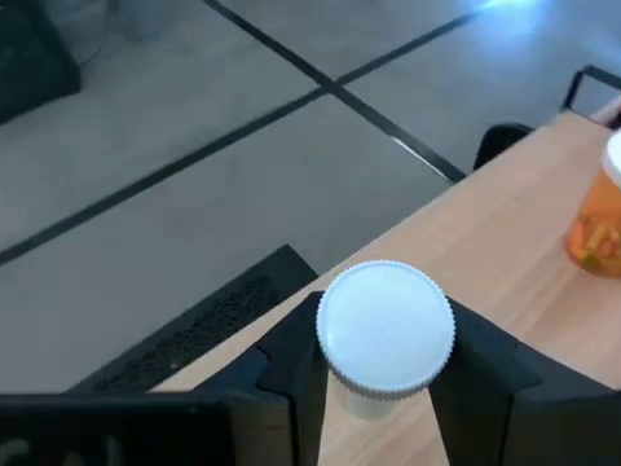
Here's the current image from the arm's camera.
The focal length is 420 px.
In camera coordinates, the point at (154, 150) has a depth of 184 centimetres.
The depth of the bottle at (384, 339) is 7 centimetres.
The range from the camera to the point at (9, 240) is 164 centimetres.
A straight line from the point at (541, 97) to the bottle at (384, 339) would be 198 centimetres long.
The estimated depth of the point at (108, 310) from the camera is 138 centimetres.
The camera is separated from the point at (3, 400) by 4 centimetres.
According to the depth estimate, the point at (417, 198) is 146 centimetres from the camera.
